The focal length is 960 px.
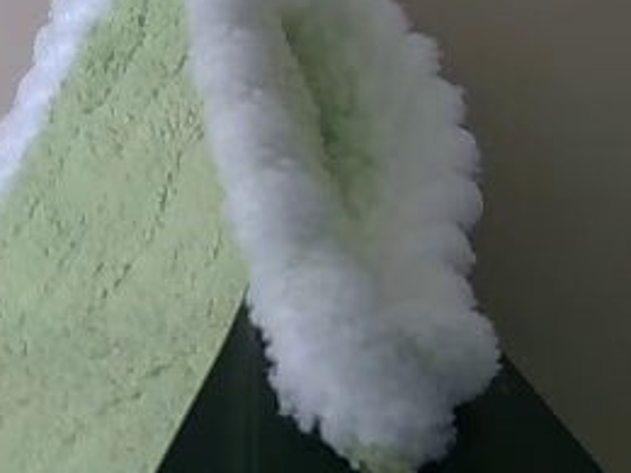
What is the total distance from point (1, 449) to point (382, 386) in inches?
3.44

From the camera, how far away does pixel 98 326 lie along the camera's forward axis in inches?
4.78

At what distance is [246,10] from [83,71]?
3.9 centimetres

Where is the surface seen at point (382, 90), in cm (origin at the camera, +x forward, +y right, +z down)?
(9.2, 0.6, -1.4)

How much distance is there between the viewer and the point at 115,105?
0.117m

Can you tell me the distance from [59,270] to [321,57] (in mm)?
51

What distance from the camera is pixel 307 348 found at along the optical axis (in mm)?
66

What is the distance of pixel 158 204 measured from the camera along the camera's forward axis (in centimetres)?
11.3

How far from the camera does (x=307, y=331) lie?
0.220 ft

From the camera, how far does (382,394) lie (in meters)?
0.065

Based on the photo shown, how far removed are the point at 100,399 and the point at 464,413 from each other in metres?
0.065

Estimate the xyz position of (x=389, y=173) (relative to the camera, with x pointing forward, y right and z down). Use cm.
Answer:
(8.5, 0.6, -0.6)

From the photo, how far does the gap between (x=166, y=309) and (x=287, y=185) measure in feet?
0.141

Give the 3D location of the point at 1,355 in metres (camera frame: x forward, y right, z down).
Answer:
(0.137, -0.046, 0.017)

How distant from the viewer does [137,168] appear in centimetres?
11.6

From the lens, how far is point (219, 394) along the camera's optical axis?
6.8 cm

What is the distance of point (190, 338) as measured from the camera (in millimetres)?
110

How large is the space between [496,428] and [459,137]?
0.029 meters
